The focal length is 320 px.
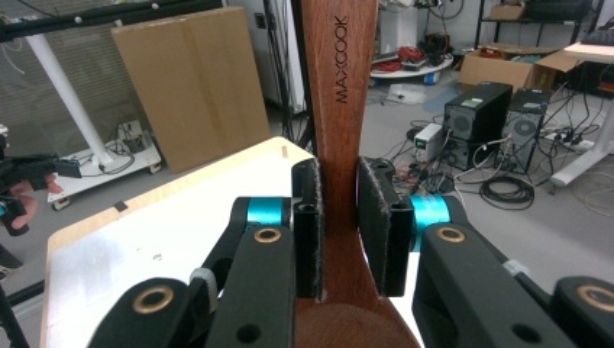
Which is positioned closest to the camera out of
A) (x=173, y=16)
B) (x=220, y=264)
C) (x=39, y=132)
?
(x=220, y=264)

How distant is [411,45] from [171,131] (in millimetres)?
2260

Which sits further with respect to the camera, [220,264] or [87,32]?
[87,32]

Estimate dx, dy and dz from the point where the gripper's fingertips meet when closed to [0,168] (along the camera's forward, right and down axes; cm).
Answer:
(32.0, -43.2, -1.3)

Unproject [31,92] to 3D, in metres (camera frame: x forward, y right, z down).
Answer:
(2.069, -1.827, -0.538)

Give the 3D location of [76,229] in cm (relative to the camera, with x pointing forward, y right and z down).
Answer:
(67.8, -50.1, 12.3)

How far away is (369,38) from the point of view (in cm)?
9.0

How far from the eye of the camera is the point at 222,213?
0.632 m

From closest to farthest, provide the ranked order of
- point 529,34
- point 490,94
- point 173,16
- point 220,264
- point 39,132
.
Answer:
point 220,264 < point 490,94 < point 173,16 < point 39,132 < point 529,34

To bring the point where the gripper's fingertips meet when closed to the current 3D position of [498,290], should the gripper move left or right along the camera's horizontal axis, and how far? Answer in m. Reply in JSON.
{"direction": "right", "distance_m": 0.022}

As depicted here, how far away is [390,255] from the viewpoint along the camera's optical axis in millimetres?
76

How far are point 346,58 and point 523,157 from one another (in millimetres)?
1805

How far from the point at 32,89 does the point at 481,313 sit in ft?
9.181

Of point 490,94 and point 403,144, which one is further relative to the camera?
point 403,144

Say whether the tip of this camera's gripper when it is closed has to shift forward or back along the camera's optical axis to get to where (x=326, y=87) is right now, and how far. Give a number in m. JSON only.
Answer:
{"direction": "back", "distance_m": 0.021}

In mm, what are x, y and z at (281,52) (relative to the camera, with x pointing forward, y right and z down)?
(1484, -119, -568)

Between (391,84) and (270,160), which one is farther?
(391,84)

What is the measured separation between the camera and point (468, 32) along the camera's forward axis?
302.6 centimetres

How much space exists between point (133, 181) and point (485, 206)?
2.087m

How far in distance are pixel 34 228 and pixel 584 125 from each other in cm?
329.8

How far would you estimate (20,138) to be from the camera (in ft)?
7.065

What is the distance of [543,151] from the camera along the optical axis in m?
1.732

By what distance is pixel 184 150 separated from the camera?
2106 mm

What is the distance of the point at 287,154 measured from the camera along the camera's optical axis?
0.822 metres

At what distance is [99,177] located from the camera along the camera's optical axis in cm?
203.8

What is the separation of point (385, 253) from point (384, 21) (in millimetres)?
3175

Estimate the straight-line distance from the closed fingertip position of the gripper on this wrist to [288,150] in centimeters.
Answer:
72.8
